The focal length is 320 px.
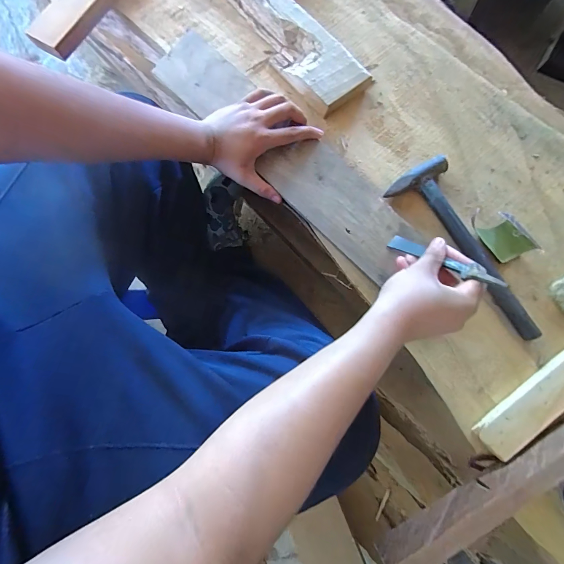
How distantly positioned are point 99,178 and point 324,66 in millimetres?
363

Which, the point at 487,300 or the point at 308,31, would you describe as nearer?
the point at 487,300

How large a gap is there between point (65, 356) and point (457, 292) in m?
0.396

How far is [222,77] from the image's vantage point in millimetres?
483

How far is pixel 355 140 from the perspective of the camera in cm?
48.4

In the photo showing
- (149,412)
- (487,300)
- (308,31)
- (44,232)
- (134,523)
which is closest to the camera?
(134,523)

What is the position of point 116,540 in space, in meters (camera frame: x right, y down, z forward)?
(-0.103, 0.161, 0.201)

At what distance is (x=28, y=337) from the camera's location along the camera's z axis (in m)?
0.323

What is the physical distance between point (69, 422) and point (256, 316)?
0.257 m

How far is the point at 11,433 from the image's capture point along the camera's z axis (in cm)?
28.6

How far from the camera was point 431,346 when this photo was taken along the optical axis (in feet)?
1.386

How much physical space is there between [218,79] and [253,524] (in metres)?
0.543

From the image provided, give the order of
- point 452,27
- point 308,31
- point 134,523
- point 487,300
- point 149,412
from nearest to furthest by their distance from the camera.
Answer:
1. point 134,523
2. point 149,412
3. point 487,300
4. point 308,31
5. point 452,27

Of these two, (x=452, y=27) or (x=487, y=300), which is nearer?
(x=487, y=300)

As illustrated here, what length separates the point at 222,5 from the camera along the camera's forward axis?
1.759 feet

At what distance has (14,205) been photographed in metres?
0.379

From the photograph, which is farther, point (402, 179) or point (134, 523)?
point (402, 179)

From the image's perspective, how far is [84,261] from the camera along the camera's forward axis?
38.1cm

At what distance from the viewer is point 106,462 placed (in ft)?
0.978

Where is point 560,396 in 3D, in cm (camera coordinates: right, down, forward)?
(33.2, 13.6, 38.5)

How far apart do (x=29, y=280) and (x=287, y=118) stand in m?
0.373

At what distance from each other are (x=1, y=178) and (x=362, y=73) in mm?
504

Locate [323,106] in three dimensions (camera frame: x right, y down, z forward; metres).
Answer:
(0.062, -0.262, 0.484)
